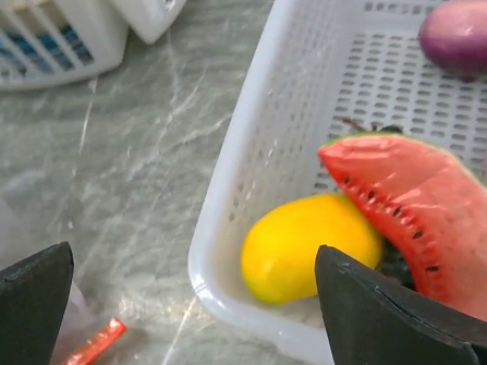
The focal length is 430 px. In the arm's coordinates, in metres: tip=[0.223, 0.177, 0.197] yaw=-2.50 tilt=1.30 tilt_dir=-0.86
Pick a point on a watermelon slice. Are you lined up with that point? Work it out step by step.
Watermelon slice: pixel (412, 189)
Where the gripper would land, going straight down: (238, 303)
Gap right in the picture ≈ 0.101 m
Gap up in the picture ≈ 0.067 m
Picture right, in the arm's axes = (cos(yaw), sin(yaw)) = (cos(-2.50), sin(-2.50)) = (-0.801, -0.598)
Picture up, in the arm's axes = (-sin(yaw), cos(yaw)) = (0.598, -0.801)
Move = gap right × picture right + gap up × picture up = 0.101 × (-0.801, -0.598) + 0.067 × (0.598, -0.801) = (-0.041, -0.114) m
New position = tip + move = (0.223, 0.177) + (-0.041, -0.114) = (0.182, 0.063) m
Length of the move = √((-0.041)² + (-0.114)²) = 0.121 m
Lined up (within 0.02 m)? 0.121 ≥ 0.02, so no
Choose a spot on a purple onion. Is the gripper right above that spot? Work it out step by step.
Purple onion: pixel (475, 32)
Where the gripper would land, going straight down: (238, 303)
Gap right in the picture ≈ 0.170 m
Gap up in the picture ≈ 0.196 m
Picture right, in the arm's axes = (cos(yaw), sin(yaw)) = (cos(-2.50), sin(-2.50)) = (-0.801, -0.598)
Picture up, in the arm's axes = (-sin(yaw), cos(yaw)) = (0.598, -0.801)
Move = gap right × picture right + gap up × picture up = 0.170 × (-0.801, -0.598) + 0.196 × (0.598, -0.801) = (-0.019, -0.259) m
New position = tip + move = (0.223, 0.177) + (-0.019, -0.259) = (0.204, -0.082) m
Length of the move = √((-0.019)² + (-0.259)²) = 0.260 m
Lined up (within 0.02 m)? 0.260 ≥ 0.02, so no
